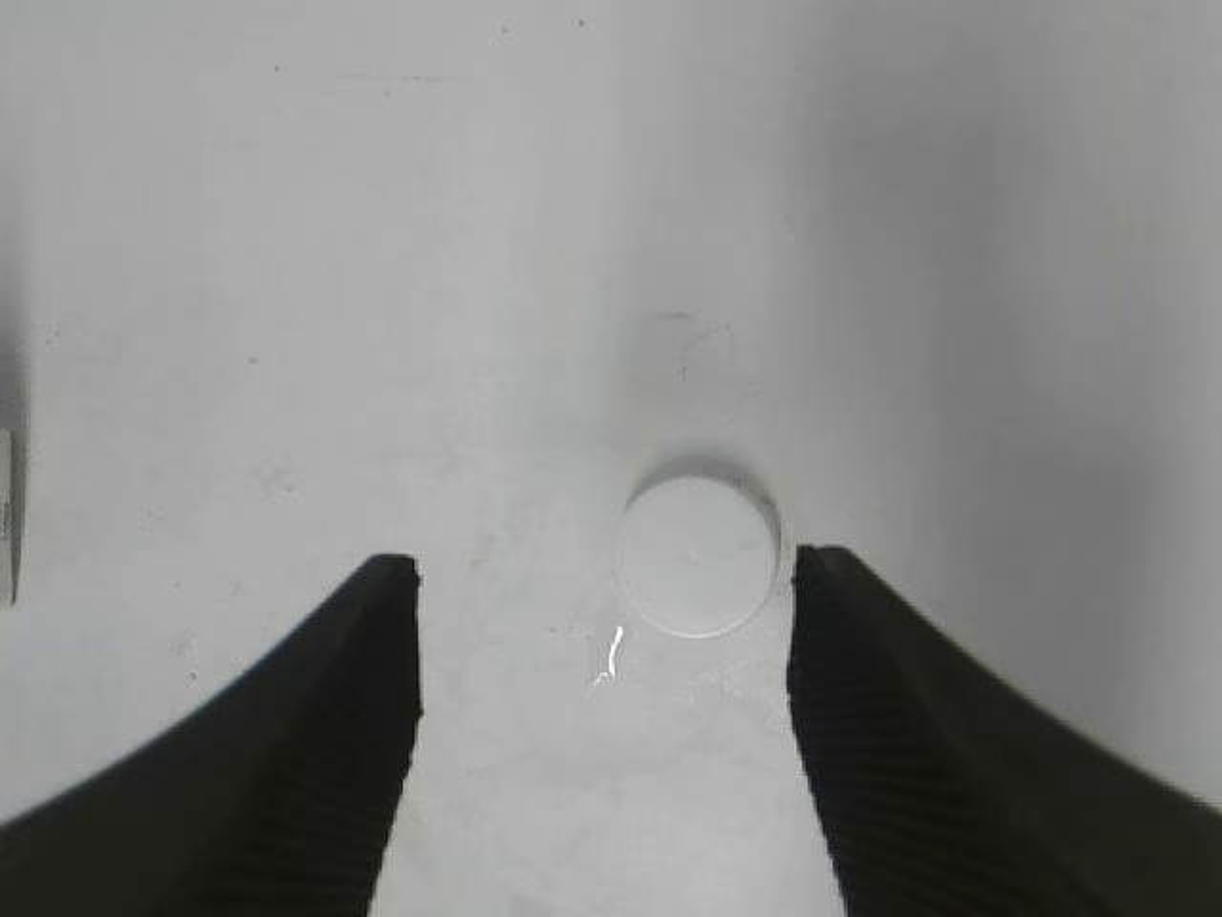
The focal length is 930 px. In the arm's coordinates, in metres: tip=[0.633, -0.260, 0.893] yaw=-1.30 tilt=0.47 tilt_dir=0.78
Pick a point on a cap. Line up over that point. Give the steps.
Cap: at (701, 554)
Where the gripper would land: (704, 521)
Gap right in the picture ≈ -0.001 m
Gap up in the picture ≈ -0.008 m
Picture right, in the arm's axes = (cos(yaw), sin(yaw)) = (cos(-1.30), sin(-1.30)) = (0.267, -0.964)
Picture up, in the arm's axes = (-sin(yaw), cos(yaw)) = (0.964, 0.267)
Move = gap right * picture right + gap up * picture up = -0.001 * (0.267, -0.964) + (-0.008) * (0.964, 0.267) = (-0.008, -0.001) m
Target = tip + move = (0.633, -0.260) + (-0.008, -0.001) = (0.625, -0.261) m
Length of the move = sqrt((-0.008)^2 + (-0.001)^2) = 0.008 m
Already lined up (within 0.02 m)? 0.008 < 0.02, so yes
